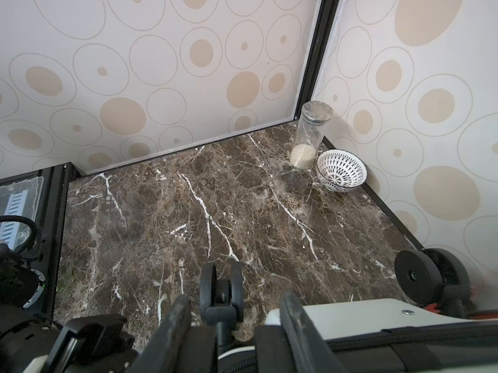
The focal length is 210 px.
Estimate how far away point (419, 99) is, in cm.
41.1
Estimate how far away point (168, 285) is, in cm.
40.2
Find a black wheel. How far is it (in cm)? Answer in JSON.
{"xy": [417, 271], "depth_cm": 24.5}
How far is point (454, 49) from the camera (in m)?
0.344
